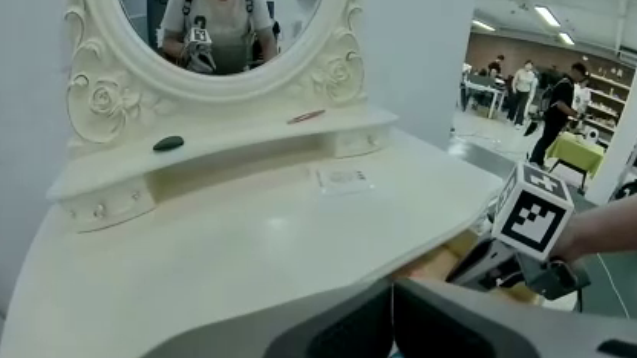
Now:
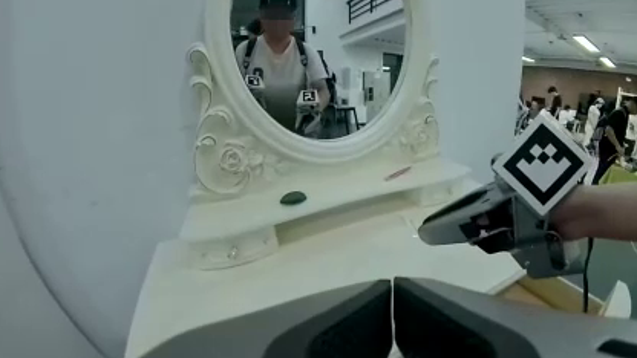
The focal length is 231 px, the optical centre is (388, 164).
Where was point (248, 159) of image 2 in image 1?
[123, 100]
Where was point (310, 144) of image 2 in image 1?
[195, 79]
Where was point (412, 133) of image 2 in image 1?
[328, 70]
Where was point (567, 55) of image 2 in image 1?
[527, 27]
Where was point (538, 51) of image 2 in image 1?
[498, 19]
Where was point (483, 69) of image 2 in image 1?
[424, 8]
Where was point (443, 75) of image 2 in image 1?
[371, 6]
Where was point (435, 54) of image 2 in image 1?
out of view
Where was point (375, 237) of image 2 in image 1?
[268, 192]
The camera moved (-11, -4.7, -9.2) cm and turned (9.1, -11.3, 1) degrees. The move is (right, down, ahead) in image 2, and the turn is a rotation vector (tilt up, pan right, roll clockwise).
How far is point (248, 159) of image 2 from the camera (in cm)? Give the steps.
In image 1: (123, 100)
Lens distortion: too large to triangulate
Depth ≈ 46.2 cm
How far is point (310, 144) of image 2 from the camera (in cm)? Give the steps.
In image 1: (195, 79)
Lens distortion: too large to triangulate
Depth ≈ 52.6 cm
